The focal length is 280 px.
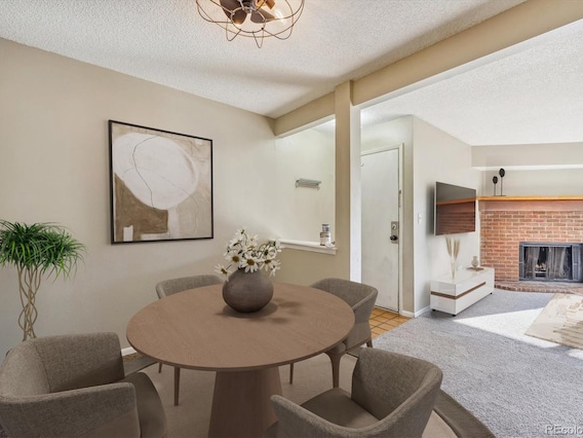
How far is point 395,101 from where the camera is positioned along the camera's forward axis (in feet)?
10.2

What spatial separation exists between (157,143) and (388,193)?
9.06 feet

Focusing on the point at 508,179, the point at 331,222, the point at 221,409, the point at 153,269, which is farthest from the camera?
the point at 508,179

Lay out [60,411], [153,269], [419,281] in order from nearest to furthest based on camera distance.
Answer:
[60,411]
[153,269]
[419,281]

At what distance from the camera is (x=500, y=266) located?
5315 mm

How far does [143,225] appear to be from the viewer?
2562mm

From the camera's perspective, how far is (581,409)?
1827 millimetres

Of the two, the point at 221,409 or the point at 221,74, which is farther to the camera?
the point at 221,74

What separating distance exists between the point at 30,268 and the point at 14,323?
59 centimetres

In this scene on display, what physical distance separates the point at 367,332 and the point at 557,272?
18.0 feet

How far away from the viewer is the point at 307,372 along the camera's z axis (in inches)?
87.7

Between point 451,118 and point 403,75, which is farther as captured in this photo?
point 451,118

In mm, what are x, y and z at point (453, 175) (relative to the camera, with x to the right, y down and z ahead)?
(2451, -665, 4402)

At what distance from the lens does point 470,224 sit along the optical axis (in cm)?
434

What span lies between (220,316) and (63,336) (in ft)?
2.14

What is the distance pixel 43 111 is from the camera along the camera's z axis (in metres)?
2.11

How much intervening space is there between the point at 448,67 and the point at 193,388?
2.92 metres

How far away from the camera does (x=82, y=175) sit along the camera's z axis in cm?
228

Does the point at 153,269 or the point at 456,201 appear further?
the point at 456,201

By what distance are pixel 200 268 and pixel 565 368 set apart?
128 inches

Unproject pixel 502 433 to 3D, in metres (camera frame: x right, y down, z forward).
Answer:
(1.16, 1.18, 1.61)

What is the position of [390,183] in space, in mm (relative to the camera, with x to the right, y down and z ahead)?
(1269, -457, 3699)

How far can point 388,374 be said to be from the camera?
106 cm
